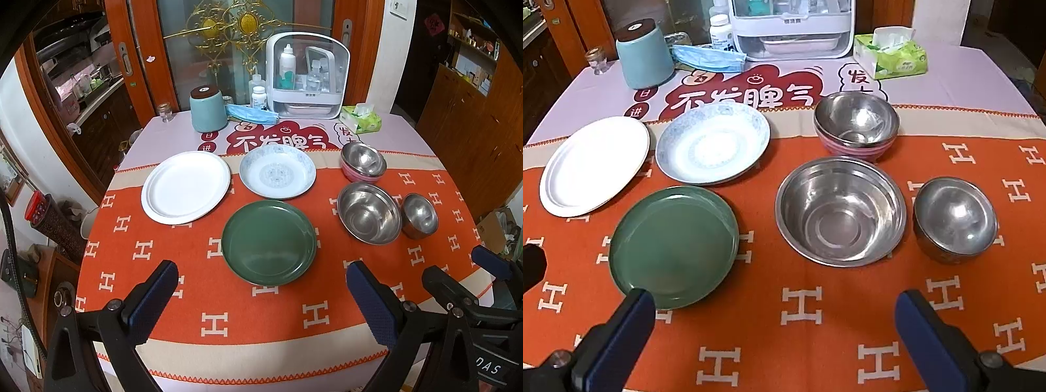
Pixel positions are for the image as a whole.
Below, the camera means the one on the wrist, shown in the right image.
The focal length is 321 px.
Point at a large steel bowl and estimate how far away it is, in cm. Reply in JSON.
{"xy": [841, 210], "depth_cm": 40.8}
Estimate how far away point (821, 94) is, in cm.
57.1
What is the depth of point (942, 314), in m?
0.320
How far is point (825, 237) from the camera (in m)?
0.394
